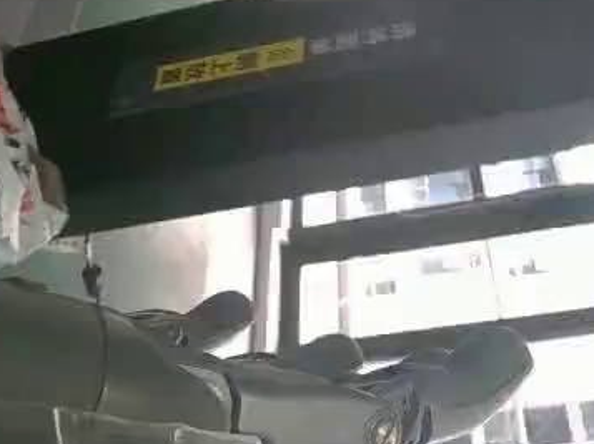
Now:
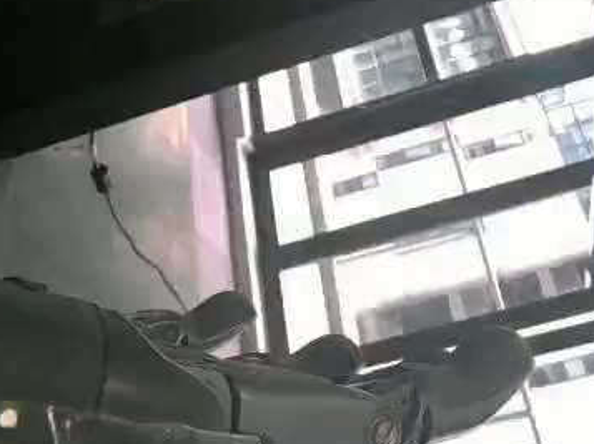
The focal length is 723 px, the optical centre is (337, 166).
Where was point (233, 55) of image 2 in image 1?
[248, 173]
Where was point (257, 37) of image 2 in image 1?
[277, 156]
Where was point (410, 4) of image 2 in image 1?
[450, 142]
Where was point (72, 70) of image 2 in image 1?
[71, 163]
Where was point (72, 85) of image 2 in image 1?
[67, 180]
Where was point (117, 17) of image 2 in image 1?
[131, 111]
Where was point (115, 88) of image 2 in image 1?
[112, 191]
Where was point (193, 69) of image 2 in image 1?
[203, 180]
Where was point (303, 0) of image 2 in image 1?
[334, 122]
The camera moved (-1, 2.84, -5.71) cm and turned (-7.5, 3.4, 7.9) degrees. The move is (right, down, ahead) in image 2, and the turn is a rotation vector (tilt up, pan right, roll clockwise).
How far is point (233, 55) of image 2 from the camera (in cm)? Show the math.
Match in image 1: (248, 173)
Lens distortion: small
Corrected for the turn = (248, 173) rotated by (7.5, -3.4, -7.9) degrees = (199, 93)
Disparity in y = 93 - 55 = 38 px
Pixels from centre = 93 - 166 = -73 px
Depth = (focal length * move down - pixels from centre * move ahead) / disparity = (723 * 2.84 - (-73) * (-5.71)) / 38 = (2053.32 - 416.83) / 38 = 1636.49 / 38 = 43.1 cm
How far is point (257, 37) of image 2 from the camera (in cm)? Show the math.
Match in image 1: (277, 156)
Lens distortion: small
Corrected for the turn = (277, 156) rotated by (7.5, -3.4, -7.9) degrees = (225, 72)
Disparity in y = 72 - 37 = 35 px
Pixels from centre = 72 - 166 = -94 px
Depth = (focal length * move down - pixels from centre * move ahead) / disparity = (723 * 2.84 - (-94) * (-5.71)) / 35 = (2053.32 - 536.74) / 35 = 1516.58 / 35 = 43.3 cm
